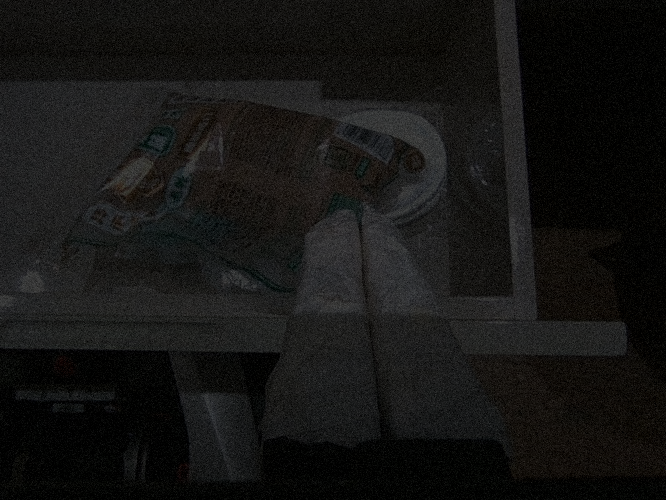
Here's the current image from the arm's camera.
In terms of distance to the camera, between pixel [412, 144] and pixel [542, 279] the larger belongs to pixel [542, 279].
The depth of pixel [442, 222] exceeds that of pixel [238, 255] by 10.1 centimetres.
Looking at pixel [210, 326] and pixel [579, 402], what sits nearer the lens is pixel [210, 326].
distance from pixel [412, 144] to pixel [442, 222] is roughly 7.4 centimetres
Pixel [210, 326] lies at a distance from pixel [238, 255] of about 5.4 centimetres.
